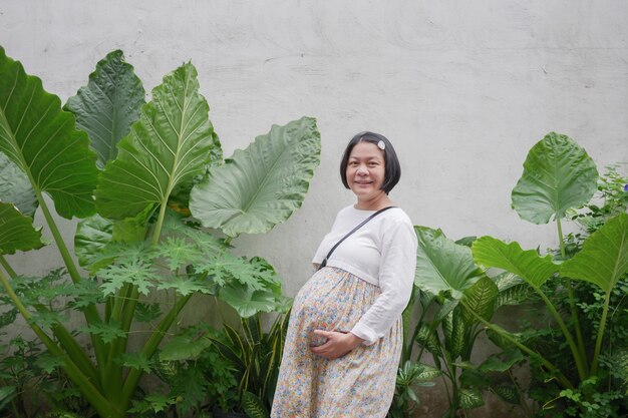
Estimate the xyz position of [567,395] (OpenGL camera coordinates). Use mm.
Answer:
(1045, -770, -2691)

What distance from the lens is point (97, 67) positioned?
9.71 ft

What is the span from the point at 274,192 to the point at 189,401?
3.05 feet

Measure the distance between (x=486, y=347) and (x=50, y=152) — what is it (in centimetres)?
217

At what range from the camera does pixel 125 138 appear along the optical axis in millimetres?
2352

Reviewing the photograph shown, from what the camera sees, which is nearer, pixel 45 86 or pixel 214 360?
pixel 214 360

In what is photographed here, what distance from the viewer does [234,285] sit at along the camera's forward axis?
102 inches

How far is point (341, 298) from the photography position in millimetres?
1827

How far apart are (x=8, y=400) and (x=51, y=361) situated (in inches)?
13.8

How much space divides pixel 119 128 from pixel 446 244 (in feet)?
5.15

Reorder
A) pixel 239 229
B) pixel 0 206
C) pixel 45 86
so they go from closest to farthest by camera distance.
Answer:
pixel 0 206
pixel 239 229
pixel 45 86

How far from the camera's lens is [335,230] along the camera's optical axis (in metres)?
1.99

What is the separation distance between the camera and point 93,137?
2.93 metres

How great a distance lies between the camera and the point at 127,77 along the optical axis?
298 cm

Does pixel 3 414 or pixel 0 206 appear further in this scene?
pixel 3 414

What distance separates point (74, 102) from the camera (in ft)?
9.57

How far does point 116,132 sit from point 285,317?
1.13m

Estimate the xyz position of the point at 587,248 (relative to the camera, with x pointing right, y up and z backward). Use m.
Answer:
(1.02, -0.15, -2.44)

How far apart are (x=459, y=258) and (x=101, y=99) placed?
176 centimetres

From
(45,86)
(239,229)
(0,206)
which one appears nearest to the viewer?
(0,206)

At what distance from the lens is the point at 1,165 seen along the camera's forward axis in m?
2.90

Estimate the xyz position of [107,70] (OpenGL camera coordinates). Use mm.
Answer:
(-938, 630, -2969)
